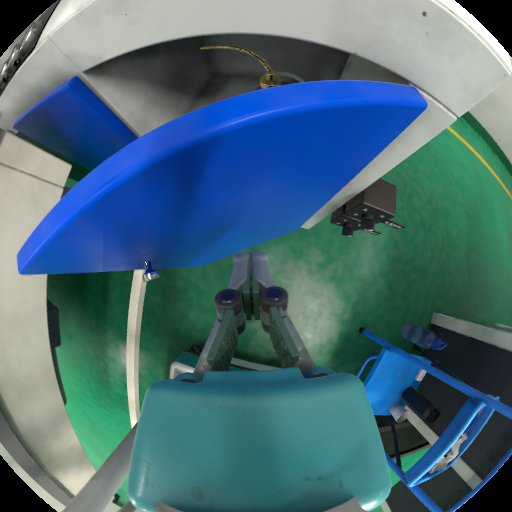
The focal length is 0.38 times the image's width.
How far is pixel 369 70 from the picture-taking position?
14.2 cm

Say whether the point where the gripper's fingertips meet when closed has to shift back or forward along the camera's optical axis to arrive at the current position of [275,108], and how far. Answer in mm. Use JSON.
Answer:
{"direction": "back", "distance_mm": 65}

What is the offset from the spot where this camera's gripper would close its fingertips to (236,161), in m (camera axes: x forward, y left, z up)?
(-0.033, 0.008, 0.069)

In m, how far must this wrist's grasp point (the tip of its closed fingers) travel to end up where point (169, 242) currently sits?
0.127

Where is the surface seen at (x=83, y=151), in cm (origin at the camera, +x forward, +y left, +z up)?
(26.7, 38.3, 23.2)

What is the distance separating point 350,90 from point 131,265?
0.297 m

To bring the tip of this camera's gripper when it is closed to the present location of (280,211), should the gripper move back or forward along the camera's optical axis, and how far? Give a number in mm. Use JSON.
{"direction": "forward", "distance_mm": 140}

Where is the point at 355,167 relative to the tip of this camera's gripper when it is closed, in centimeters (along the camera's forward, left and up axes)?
(4.3, -11.1, 11.1)

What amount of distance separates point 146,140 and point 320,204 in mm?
311

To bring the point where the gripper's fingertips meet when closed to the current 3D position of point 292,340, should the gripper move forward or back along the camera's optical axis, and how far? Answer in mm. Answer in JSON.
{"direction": "back", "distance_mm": 60}

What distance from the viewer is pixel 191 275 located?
779 millimetres

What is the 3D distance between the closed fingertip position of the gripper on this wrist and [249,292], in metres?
0.032

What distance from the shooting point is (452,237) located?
741mm

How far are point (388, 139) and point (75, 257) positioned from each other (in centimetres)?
29.0

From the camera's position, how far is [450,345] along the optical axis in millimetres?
537

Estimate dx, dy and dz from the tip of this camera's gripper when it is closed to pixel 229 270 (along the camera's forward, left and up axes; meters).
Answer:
(0.639, 0.103, -0.044)

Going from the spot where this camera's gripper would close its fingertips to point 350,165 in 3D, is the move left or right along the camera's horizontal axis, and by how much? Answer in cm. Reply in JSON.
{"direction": "right", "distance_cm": 9.9}

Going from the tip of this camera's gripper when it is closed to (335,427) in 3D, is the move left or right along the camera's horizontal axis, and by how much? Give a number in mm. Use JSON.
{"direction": "right", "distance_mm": 23}

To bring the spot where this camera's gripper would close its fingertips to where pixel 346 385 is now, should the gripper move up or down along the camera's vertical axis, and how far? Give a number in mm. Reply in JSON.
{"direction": "down", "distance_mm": 23}

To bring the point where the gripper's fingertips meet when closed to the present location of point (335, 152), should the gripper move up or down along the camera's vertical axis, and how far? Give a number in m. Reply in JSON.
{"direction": "up", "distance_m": 0.095}
